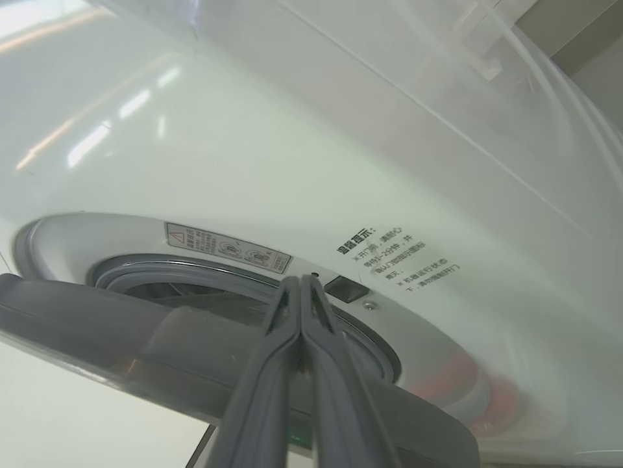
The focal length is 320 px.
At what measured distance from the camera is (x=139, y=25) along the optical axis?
8.2cm

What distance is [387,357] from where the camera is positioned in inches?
9.57

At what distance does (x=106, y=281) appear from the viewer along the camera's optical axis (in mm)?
226

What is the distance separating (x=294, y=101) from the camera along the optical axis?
0.096 m

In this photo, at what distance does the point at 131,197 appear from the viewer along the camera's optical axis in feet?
0.441

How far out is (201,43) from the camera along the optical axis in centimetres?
8.7

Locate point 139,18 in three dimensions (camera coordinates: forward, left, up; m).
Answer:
(0.081, 0.047, 0.059)

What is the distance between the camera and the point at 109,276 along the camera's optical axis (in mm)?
223

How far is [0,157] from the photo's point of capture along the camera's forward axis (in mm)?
135

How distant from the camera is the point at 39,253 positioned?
223mm

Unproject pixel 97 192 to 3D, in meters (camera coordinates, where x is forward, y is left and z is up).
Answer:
(0.137, 0.098, 0.019)
